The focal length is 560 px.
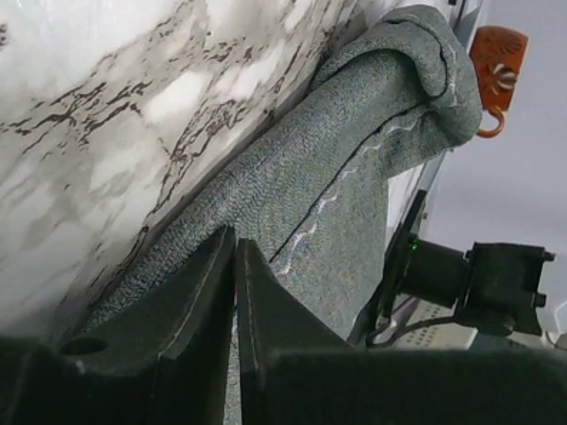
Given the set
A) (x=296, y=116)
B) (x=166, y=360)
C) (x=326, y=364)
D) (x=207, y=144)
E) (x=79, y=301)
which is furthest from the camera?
(x=296, y=116)

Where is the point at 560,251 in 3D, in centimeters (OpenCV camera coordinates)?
(41.9, 5.9, 87.5)

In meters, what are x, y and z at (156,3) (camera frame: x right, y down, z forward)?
(-0.023, -0.038, 0.098)

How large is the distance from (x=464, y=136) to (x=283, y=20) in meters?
0.13

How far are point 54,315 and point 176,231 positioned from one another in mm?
35

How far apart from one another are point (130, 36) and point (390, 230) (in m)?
0.46

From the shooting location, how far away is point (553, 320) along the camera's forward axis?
523 mm

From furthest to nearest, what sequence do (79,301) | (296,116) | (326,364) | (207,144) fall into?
(296,116) → (207,144) → (79,301) → (326,364)

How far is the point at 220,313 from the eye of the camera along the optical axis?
11.4 centimetres

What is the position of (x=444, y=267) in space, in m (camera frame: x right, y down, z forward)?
(0.164, 0.056, 0.585)

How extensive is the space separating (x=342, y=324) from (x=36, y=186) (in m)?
0.22

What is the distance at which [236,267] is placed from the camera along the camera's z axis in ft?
0.40

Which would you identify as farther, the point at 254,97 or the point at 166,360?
the point at 254,97

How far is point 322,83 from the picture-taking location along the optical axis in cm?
19.3

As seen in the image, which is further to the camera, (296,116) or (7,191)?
(296,116)

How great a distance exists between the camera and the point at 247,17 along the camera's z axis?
13.4 cm

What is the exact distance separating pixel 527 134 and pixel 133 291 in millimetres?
776

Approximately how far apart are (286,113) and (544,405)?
152 millimetres

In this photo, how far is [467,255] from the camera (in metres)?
0.61

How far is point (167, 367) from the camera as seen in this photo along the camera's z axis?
7.3 cm

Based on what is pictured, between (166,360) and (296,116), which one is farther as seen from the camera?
(296,116)

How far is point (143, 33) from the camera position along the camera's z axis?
98mm

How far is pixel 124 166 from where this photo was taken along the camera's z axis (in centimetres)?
10.5
